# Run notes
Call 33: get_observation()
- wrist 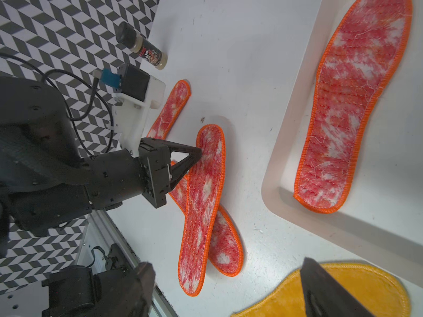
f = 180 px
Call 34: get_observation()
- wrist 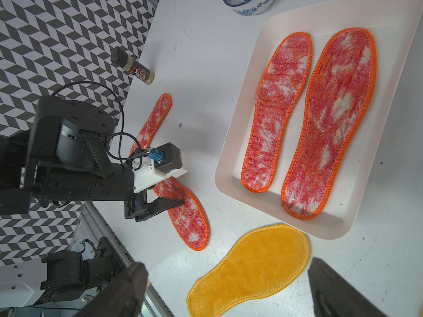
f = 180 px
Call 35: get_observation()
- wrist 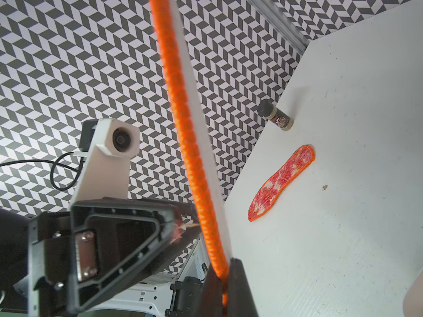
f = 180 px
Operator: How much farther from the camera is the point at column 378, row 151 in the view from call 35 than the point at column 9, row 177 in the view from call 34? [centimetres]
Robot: 8.8 cm
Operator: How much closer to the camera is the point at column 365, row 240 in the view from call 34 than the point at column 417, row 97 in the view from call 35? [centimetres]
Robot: 8.2 cm
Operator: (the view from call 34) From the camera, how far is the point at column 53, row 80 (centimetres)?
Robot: 50.9 cm
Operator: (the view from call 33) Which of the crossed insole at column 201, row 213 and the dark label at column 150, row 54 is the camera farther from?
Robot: the dark label
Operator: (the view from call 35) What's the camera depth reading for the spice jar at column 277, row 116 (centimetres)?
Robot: 46.4 cm
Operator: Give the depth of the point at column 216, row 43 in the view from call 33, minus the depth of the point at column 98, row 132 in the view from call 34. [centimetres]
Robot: 14.8 cm
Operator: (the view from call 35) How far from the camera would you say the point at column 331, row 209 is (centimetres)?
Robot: 31.2 cm
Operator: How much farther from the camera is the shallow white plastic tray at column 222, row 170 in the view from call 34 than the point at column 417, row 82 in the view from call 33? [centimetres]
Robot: 12.2 cm
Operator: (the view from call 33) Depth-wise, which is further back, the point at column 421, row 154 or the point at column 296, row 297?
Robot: the point at column 296, row 297
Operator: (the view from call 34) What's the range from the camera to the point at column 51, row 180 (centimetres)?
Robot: 20.9 cm
